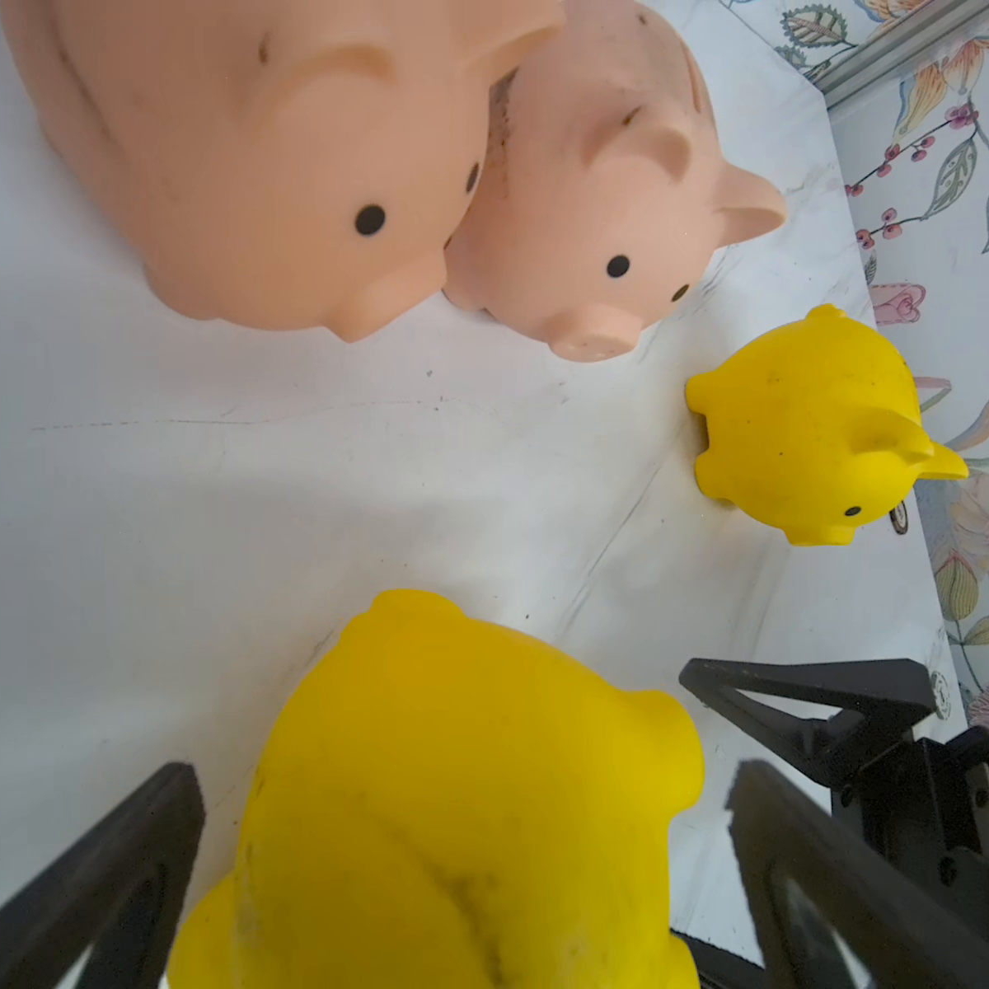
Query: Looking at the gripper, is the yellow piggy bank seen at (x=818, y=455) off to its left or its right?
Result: Right
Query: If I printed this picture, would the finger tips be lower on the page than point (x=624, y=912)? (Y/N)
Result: N
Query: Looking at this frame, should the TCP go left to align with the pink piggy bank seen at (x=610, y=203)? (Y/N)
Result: N
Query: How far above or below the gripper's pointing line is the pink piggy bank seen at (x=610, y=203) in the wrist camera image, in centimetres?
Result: 8.3 cm up
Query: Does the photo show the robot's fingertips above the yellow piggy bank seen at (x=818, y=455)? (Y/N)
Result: N
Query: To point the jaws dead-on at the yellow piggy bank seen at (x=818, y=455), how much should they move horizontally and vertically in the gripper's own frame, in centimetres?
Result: 17.2 cm right, then 2.4 cm down
